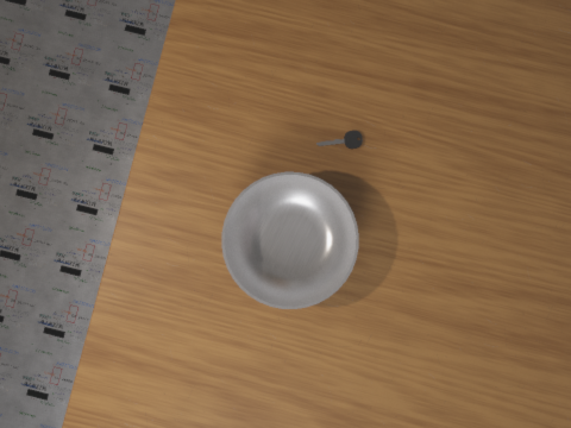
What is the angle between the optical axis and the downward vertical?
4°
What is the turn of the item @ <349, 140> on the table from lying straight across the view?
7°
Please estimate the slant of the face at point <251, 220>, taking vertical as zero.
51°
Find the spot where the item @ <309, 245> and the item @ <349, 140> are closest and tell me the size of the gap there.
52 millimetres
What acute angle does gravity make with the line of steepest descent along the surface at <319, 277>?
48°
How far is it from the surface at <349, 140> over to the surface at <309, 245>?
130 millimetres
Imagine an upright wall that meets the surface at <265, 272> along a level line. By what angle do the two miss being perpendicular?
36°
